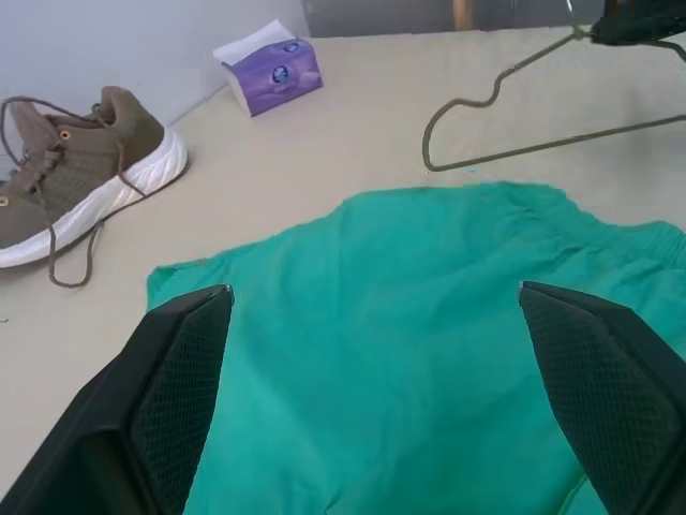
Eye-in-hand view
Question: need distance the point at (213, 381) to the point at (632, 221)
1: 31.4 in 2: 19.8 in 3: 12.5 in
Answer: 3

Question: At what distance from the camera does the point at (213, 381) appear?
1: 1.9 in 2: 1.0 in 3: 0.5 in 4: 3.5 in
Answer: 4

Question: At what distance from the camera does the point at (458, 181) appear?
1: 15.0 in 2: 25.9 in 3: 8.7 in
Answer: 1

